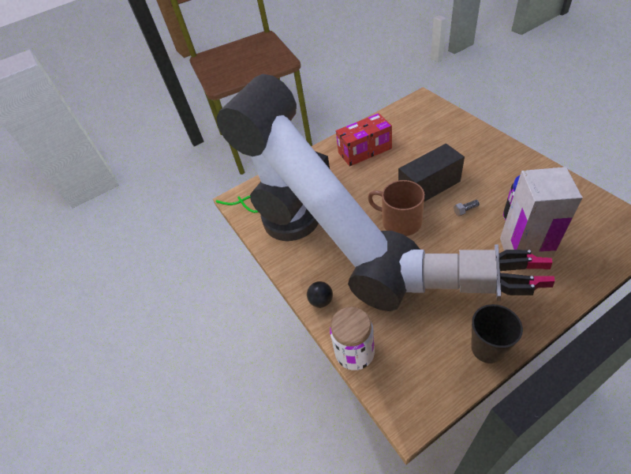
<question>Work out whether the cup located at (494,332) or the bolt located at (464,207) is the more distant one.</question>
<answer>bolt</answer>
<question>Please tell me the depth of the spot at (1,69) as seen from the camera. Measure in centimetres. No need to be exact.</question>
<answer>172</answer>
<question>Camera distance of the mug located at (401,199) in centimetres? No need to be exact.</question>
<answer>95</answer>
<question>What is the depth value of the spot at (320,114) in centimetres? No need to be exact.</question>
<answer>240</answer>
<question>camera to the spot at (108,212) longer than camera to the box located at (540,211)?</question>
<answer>yes</answer>
